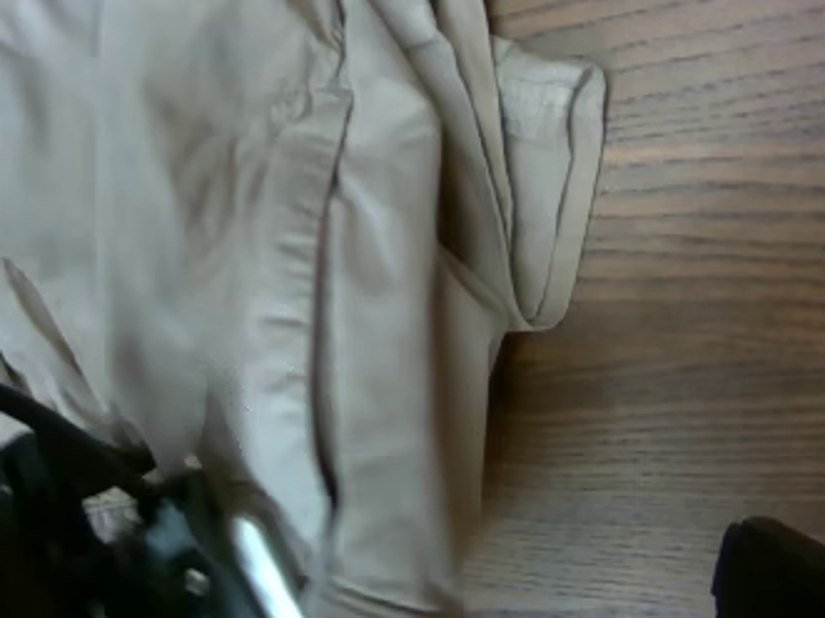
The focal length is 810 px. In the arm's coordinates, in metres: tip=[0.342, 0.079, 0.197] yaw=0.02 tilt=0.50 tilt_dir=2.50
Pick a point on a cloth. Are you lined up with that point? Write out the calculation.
Cloth: pixel (203, 175)
Where the gripper would land: (574, 296)
Error right in the picture ≈ -0.127 m
Error up in the picture ≈ 0.041 m
Picture right, in the arm's axes = (cos(yaw), sin(yaw)) = (cos(0.02), sin(0.02)) = (1.000, 0.020)
Picture up, in the arm's axes = (-sin(yaw), cos(yaw)) = (-0.020, 1.000)
Move = error right · picture right + error up · picture up = -0.127 · (1.000, 0.020) + 0.041 · (-0.020, 1.000) = (-0.128, 0.038) m
Target = tip + move = (0.342, 0.079) + (-0.128, 0.038) = (0.214, 0.117) m
Distance to move = √((-0.128)² + 0.038²) = 0.134 m
Lined up (within 0.02 m)? 0.134 ≥ 0.02, so no
